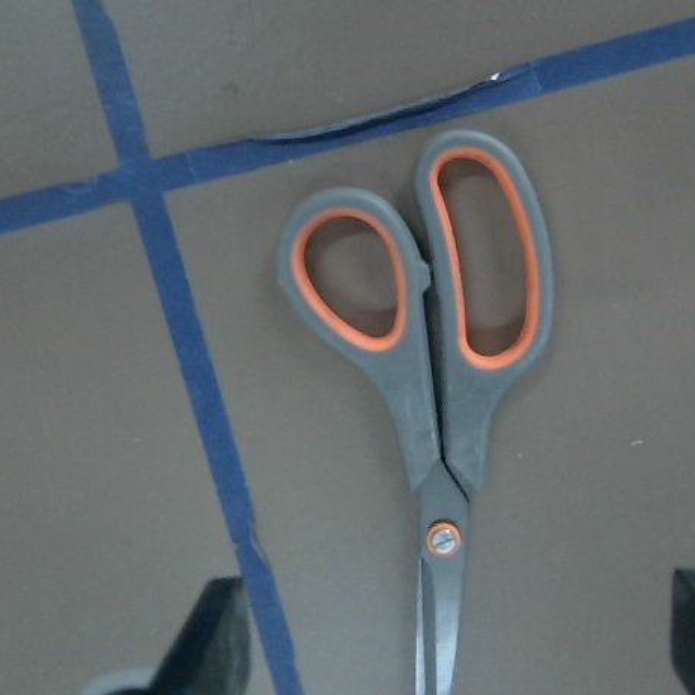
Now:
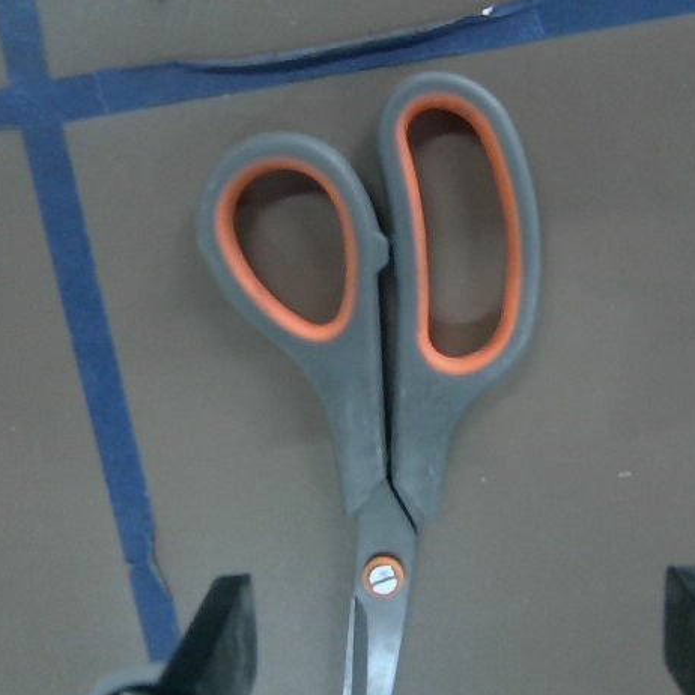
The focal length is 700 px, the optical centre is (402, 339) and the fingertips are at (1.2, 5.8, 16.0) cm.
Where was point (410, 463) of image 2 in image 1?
[459, 445]
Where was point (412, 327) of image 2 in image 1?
[453, 333]
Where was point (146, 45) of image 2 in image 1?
[226, 127]
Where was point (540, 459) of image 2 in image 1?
[566, 434]
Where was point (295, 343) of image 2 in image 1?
[360, 354]
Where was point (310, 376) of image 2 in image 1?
[374, 379]
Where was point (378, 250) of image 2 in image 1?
[422, 274]
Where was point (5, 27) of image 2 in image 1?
[114, 122]
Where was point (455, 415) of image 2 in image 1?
[493, 403]
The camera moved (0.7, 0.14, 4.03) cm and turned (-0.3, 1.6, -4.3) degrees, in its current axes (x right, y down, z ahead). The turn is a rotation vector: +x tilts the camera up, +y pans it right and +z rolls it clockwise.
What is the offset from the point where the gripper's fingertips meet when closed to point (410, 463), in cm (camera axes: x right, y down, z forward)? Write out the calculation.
Same point in image 1: (459, 445)
Lens distortion: small
With the camera's turn undone = (459, 445) rotated by (0.3, -1.6, 4.3) degrees = (431, 444)
Shift in x = 431 - 410 = 21 px
Pixels from centre = 431 - 402 = 29 px
Depth = (focal length · move right - pixels from centre · move ahead) / shift = (700 · 0.7 - 29 · 4.03) / 21 = (490 - 116.87) / 21 = 373.13 / 21 = 17.8 cm
Right of the camera = (x - centre x) · depth / focal length = (410 - 402) · 17.8 / 700 = 0.2 cm
Down from the camera = (y - centre y) · depth / focal length = (463 - 339) · 17.8 / 700 = 3.2 cm
Offset = (right, down, depth) - fingertips = (0.2, 3.2, 17.8) - (1.2, 5.8, 16.0) = (-1.0, -2.6, 1.8) cm
Between the fingers? no
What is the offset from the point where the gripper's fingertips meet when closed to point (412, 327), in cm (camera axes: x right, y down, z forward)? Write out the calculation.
Same point in image 1: (453, 333)
Lens distortion: small
With the camera's turn undone = (453, 333) rotated by (0.3, -1.6, 4.3) degrees = (434, 332)
Shift in x = 434 - 412 = 22 px
Pixels from centre = 434 - 402 = 32 px
Depth = (focal length · move right - pixels from centre · move ahead) / shift = (700 · 0.7 - 32 · 4.03) / 22 = (490 - 128.96) / 22 = 361.04 / 22 = 16.4 cm
Right of the camera = (x - centre x) · depth / focal length = (412 - 402) · 16.4 / 700 = 0.2 cm
Down from the camera = (y - centre y) · depth / focal length = (327 - 339) · 16.4 / 700 = -0.3 cm
Offset = (right, down, depth) - fingertips = (0.2, -0.3, 16.4) - (1.2, 5.8, 16.0) = (-1.0, -6.1, 0.4) cm
Between the fingers? no
